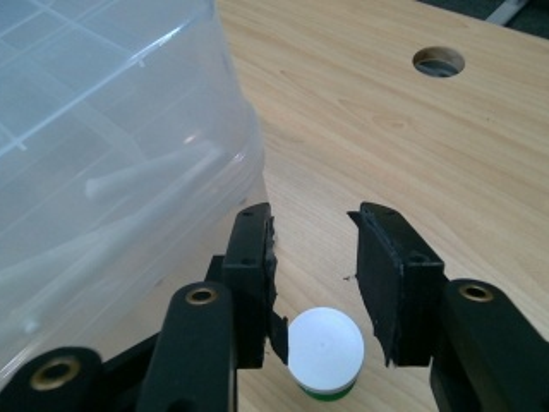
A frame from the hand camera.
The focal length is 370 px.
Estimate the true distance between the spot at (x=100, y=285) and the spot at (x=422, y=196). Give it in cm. around 23.0 cm
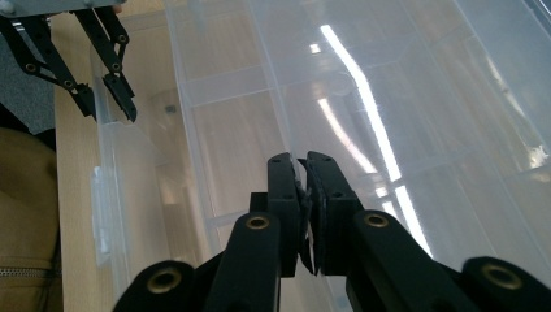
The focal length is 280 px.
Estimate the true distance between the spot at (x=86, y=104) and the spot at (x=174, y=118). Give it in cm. around 11.2 cm
